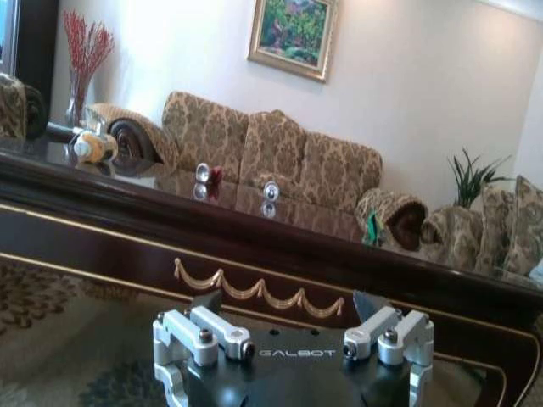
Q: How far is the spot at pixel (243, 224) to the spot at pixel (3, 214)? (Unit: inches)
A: around 23.3 inches
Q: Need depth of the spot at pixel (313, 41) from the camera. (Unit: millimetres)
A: around 2748 millimetres
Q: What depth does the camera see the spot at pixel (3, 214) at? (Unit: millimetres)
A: around 673 millimetres
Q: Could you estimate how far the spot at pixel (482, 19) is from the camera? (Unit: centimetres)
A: around 281.5 centimetres
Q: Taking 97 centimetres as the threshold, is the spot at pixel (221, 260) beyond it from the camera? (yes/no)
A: no
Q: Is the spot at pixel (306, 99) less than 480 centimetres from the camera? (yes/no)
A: yes
